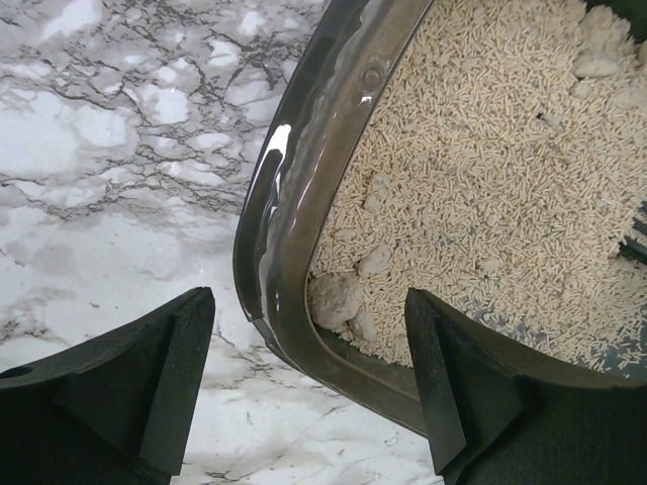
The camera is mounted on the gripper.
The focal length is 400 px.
Question: Let me know the depth of point [119, 441]. Give it in inches. Answer in JSON.
Answer: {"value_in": 3.2}

Question: depth from camera for point [552, 144]
Give it in inches. Answer in JSON.
Answer: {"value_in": 9.2}

Question: In terms of distance from the camera, does point [391, 165] exceed point [334, 463]? Answer in JSON.
Answer: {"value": false}

Question: What's the distance from my viewpoint to point [605, 310] in inches? Answer in JSON.
Answer: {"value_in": 10.2}

